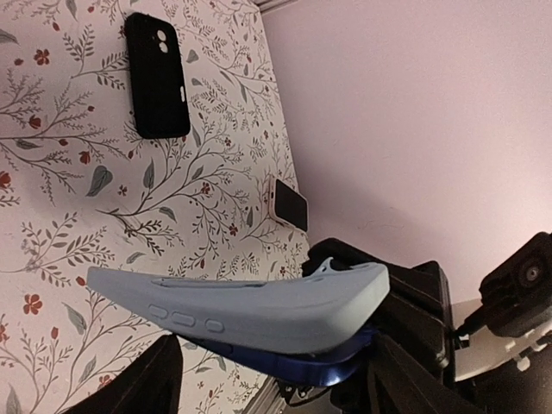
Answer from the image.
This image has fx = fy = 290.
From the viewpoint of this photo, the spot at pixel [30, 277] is 16 centimetres away.
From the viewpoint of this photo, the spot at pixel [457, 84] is 49 centimetres away.
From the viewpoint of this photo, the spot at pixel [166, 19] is 31 centimetres away.
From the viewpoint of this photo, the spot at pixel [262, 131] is 52 centimetres away.
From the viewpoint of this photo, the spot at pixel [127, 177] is 26 centimetres away.
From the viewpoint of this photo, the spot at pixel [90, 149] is 22 centimetres away.
